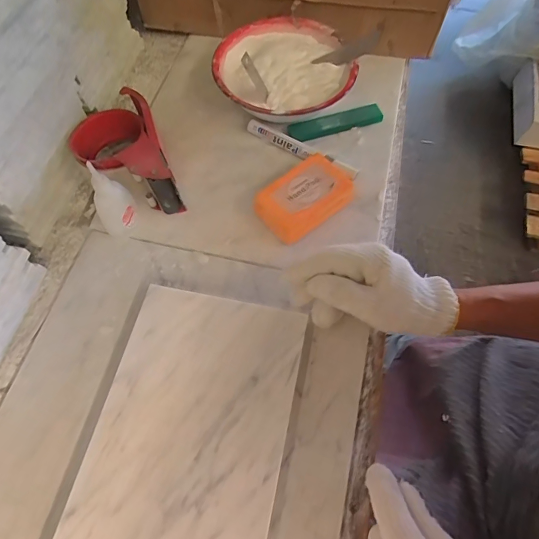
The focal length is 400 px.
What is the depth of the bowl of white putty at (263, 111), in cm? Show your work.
Edge pixels: (211, 69), (359, 69)
Physical size ≈ 18.4 cm
Size in pixels = 359 - 211 = 148 px
Depth = focal length * physical size / size in pixels = 400 * 18.4 / 148 = 49.7 cm
